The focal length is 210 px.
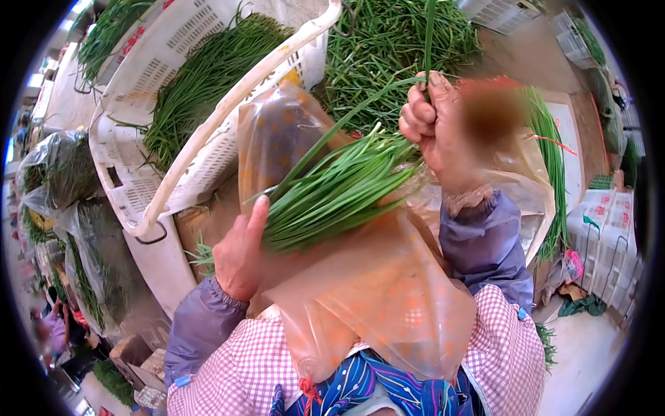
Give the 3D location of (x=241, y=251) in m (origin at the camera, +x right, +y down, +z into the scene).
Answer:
(-0.104, 0.050, 0.242)

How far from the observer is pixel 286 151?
0.249 metres

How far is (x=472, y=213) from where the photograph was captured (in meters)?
0.209

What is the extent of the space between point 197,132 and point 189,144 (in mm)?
26

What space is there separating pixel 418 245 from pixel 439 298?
62 millimetres

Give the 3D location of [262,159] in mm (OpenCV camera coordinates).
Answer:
(-79, -63, 250)

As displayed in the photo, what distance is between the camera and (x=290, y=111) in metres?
0.231

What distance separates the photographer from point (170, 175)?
307 millimetres

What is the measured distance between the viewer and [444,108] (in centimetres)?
17.5

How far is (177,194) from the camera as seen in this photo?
1.350 ft

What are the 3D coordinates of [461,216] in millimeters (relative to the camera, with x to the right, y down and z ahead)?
(164, 7, 221)

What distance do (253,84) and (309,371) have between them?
0.392 metres

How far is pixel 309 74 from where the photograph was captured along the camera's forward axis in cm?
48.0

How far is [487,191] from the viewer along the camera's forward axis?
0.584ft

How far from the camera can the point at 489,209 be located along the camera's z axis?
0.199 metres

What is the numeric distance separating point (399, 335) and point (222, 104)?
392mm

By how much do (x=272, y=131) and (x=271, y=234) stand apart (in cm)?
12.3
